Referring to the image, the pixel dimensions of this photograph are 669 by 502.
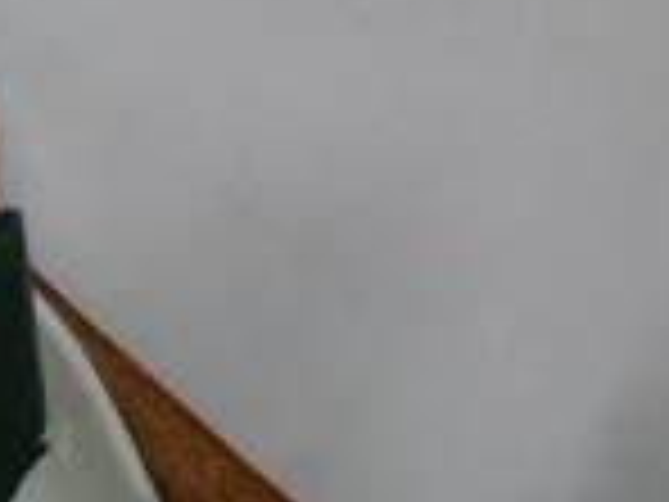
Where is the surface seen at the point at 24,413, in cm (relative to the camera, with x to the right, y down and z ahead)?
(-2.6, 1.4, 8.8)

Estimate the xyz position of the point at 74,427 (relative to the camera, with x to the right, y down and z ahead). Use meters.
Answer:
(-0.032, 0.021, 0.126)

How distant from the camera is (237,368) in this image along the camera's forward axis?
0.486 ft

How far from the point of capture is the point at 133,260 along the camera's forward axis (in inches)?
6.22

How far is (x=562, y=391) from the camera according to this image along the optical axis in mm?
151

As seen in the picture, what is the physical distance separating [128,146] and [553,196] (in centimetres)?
7.5

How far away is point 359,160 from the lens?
0.570 ft

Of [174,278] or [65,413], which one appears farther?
[174,278]

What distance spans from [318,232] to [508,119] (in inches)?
1.79

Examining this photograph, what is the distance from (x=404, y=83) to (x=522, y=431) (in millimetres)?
72

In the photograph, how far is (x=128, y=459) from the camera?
12.5 centimetres

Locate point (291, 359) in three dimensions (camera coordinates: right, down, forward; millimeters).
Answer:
(-6, 16, 150)

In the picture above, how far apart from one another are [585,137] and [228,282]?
0.073m

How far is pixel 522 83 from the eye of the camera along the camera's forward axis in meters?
0.189

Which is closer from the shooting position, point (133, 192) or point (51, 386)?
point (51, 386)

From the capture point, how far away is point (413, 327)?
0.155 metres

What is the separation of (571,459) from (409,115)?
70 mm

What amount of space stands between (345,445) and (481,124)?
6.9 centimetres

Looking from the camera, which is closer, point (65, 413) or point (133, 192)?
point (65, 413)

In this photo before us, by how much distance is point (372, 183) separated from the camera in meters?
0.171

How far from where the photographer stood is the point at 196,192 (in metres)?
0.167
